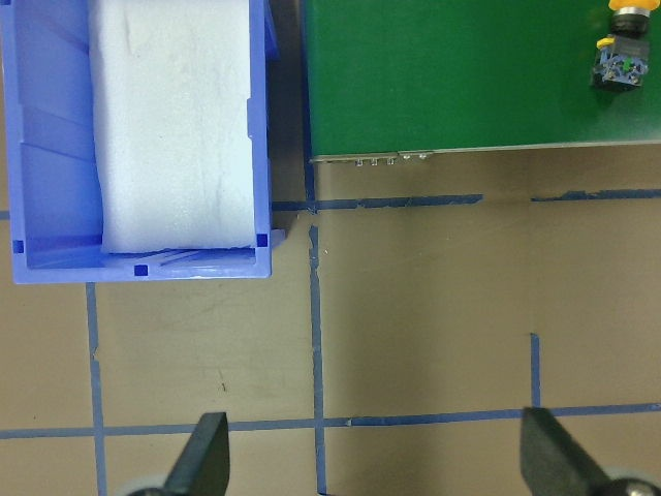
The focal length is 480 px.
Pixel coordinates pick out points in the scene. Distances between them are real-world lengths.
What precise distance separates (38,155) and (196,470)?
36.9cm

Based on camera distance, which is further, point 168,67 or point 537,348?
point 537,348

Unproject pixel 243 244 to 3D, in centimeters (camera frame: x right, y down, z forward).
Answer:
(-9.1, -0.3, 47.4)

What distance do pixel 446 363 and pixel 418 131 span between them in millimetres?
253

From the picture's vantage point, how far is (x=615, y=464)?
0.537m

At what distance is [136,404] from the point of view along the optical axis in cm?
51.8

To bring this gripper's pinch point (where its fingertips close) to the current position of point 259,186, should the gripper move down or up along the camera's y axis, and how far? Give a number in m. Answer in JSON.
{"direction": "up", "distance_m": 0.105}

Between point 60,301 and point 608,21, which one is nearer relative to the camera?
point 608,21

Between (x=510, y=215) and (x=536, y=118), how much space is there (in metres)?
0.113

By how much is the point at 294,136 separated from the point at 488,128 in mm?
194

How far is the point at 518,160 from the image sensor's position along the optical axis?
509mm

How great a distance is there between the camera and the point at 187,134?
0.467 metres

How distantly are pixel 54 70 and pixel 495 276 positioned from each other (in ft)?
1.534

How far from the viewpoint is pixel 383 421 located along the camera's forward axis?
0.526m

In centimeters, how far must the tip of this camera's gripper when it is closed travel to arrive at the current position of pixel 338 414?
38.5

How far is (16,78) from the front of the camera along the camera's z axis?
366 millimetres

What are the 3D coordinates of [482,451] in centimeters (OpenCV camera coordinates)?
(16.5, 22.7, 53.2)

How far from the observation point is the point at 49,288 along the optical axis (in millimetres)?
507

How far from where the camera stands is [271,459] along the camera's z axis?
526 millimetres

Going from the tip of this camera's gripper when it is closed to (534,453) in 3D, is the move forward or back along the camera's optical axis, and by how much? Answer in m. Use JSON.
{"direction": "back", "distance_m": 0.025}

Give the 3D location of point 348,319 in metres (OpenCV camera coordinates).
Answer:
(0.015, 0.079, 0.518)

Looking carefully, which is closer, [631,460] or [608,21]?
[608,21]

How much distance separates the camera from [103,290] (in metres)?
0.509

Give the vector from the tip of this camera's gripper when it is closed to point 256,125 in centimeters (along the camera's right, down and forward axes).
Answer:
(-7.1, -15.1, 20.3)

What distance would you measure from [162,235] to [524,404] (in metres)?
0.427
